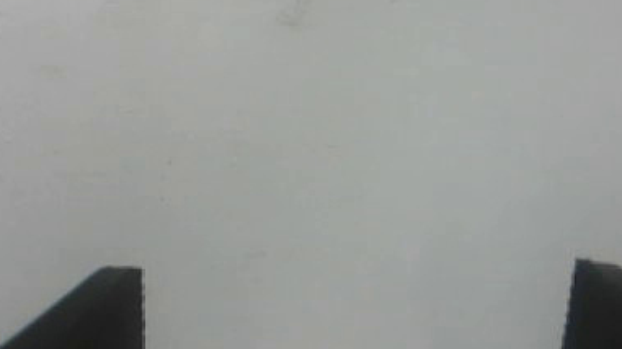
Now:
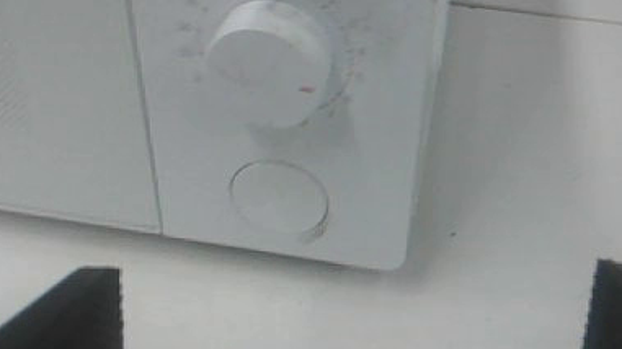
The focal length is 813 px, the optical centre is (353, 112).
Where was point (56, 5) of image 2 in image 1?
out of view
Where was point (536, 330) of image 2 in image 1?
out of view
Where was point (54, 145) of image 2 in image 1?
out of view
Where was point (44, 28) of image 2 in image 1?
out of view
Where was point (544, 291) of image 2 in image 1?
out of view
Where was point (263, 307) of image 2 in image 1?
out of view
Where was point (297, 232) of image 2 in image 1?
out of view
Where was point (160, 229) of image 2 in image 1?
out of view
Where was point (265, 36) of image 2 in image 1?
out of view
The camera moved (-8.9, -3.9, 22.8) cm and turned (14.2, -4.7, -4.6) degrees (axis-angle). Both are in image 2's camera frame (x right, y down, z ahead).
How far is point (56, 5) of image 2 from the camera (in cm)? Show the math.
Same point in image 1: out of view, so can't triangulate
Estimated depth ≈ 25.9 cm
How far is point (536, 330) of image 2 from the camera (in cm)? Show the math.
Same point in image 1: out of view, so can't triangulate
Estimated depth ≈ 30.7 cm
